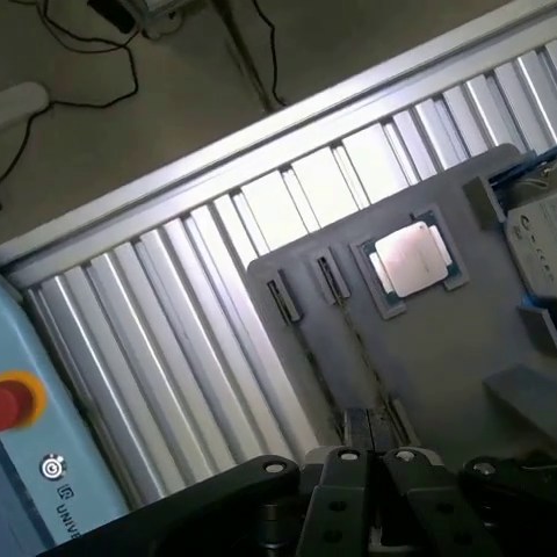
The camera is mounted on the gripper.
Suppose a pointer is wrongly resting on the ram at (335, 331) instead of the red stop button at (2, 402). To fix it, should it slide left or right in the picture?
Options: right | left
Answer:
left
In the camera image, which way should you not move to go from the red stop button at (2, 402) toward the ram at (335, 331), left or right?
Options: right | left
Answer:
left
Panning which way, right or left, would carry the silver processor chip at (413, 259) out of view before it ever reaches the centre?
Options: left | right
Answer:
left
